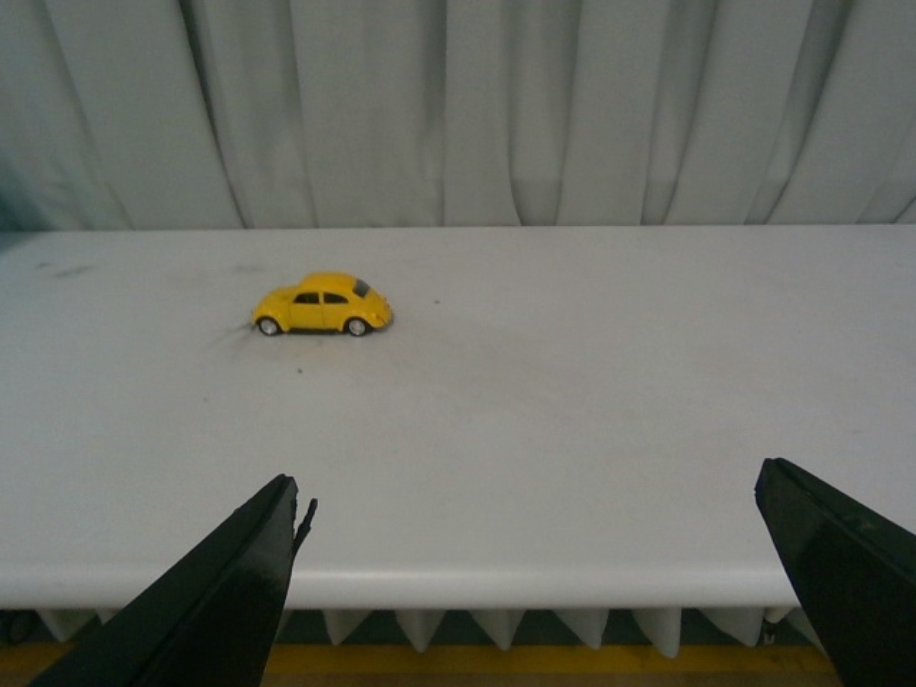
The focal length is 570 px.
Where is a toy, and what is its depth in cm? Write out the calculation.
Location: (332, 301)
Opposite edges: (259, 304), (388, 304)
Apparent span = 388 − 259 = 129 px
True span ≈ 11.0 cm
Depth = focal length × true span ÷ apparent span = 570 × 11.0 ÷ 129 = 48.6 cm
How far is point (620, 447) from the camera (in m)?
0.39
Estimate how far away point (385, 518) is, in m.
0.34
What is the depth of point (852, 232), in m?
0.73
